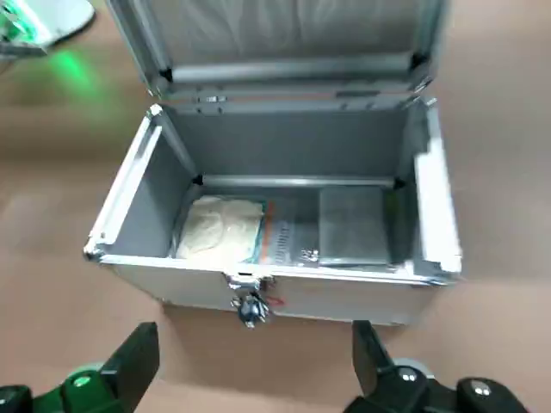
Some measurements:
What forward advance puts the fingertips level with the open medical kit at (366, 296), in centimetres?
6.9 cm.
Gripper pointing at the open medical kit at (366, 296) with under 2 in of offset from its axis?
No.
